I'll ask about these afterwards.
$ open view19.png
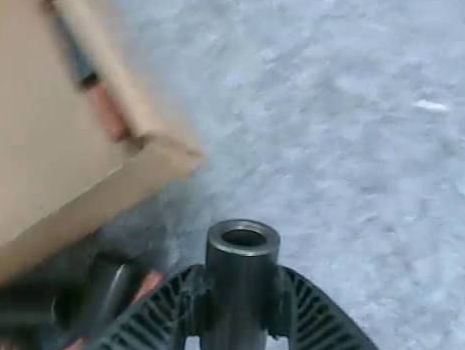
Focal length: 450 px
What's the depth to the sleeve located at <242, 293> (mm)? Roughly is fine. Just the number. 113
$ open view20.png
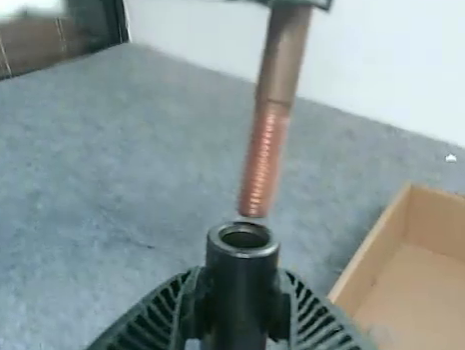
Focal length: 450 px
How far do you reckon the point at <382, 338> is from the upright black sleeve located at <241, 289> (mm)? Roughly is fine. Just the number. 181
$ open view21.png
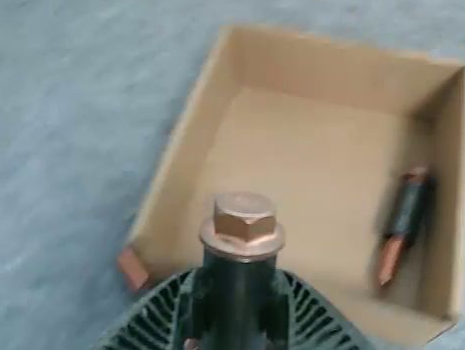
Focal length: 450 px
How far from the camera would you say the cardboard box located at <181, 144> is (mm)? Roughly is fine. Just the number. 244
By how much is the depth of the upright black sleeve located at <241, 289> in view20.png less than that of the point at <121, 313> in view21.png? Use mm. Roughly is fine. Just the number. 133
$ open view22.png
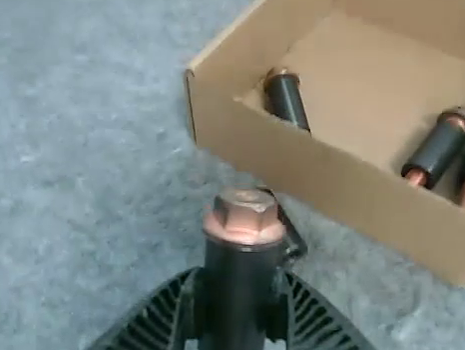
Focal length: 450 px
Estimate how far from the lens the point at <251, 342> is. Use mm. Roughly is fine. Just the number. 113
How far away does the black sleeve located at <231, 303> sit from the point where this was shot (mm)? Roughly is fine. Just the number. 109
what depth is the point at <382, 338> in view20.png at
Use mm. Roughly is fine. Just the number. 256
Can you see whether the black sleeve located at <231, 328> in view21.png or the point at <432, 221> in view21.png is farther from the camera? point at <432, 221> in view21.png
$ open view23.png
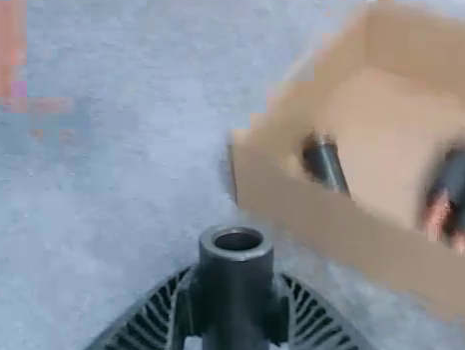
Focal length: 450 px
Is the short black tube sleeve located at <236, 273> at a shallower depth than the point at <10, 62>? yes
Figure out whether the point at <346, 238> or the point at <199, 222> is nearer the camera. point at <346, 238>
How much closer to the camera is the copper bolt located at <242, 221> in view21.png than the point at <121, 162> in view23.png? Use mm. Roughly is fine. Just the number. 176
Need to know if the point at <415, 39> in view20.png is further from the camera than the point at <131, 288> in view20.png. yes
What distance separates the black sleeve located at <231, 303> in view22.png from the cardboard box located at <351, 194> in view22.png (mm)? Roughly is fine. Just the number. 99
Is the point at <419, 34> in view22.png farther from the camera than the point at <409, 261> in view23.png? yes
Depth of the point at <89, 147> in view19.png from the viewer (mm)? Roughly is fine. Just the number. 206
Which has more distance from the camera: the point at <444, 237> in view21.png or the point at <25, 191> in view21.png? point at <25, 191> in view21.png
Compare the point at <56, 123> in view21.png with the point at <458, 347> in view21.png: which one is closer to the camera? point at <458, 347> in view21.png
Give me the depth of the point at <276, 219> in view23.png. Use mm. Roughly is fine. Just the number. 225
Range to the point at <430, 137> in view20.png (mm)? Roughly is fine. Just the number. 466
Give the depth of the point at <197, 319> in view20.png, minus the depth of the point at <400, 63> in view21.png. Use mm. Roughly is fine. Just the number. -163
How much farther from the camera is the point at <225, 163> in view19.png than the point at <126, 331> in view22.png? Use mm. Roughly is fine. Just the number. 95
